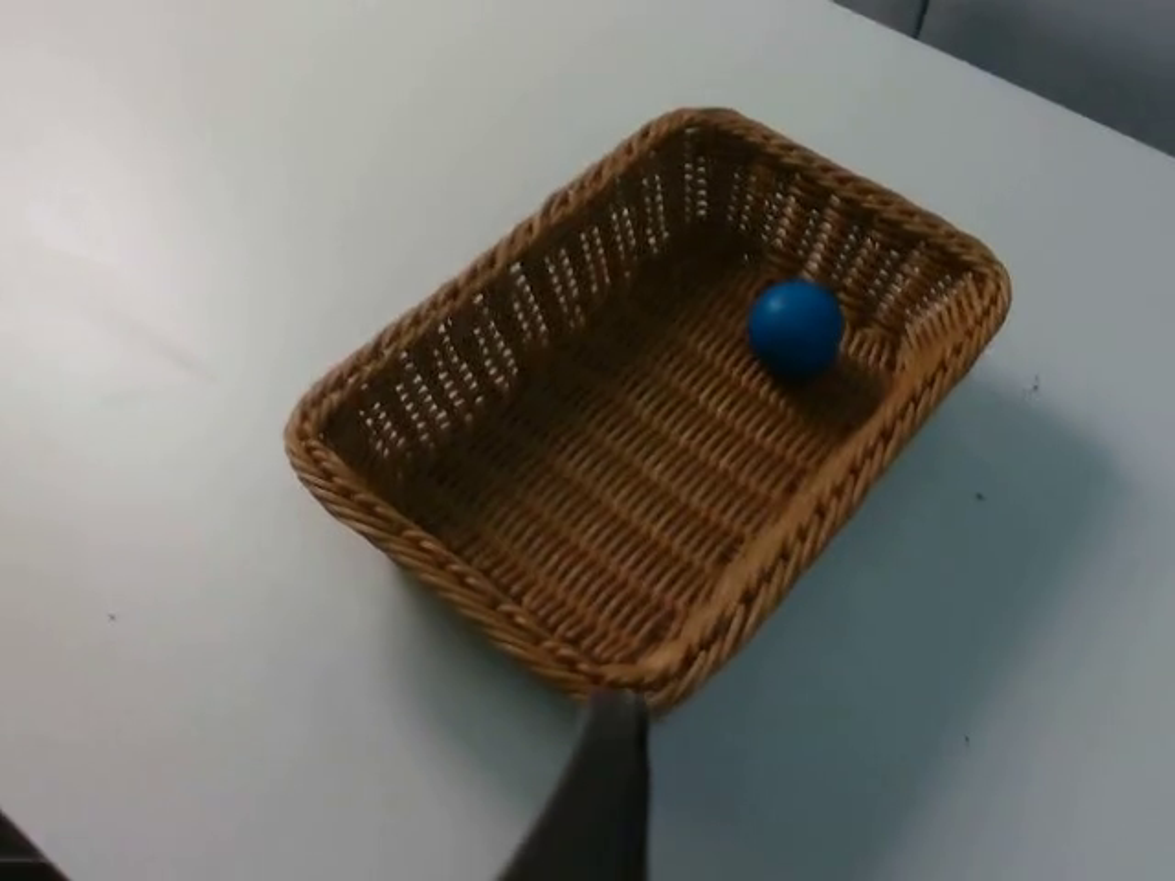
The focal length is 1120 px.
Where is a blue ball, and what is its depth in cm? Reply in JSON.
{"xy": [797, 322], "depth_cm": 51.7}
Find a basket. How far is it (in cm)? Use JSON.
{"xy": [564, 441], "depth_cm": 51.9}
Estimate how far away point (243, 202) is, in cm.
60.5
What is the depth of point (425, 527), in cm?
48.7
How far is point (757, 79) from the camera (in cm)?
69.9
